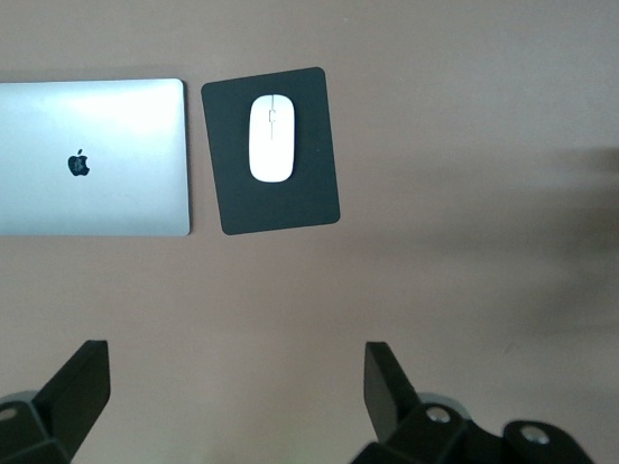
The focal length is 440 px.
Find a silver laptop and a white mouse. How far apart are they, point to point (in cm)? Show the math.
Silver laptop: at (76, 156), depth ≈ 59.1 cm
White mouse: at (271, 145), depth ≈ 56.9 cm
Offset in the image plane ≈ 26.6 cm
Depth offset = 59.1 − 56.9 = 2.2 cm
Distance = √(offset in the image plane² + depth offset²) = √(26.6² + 2.2²) = 26.7 cm
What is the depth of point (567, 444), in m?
0.094
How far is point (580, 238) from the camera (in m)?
0.581
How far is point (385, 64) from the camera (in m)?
0.557
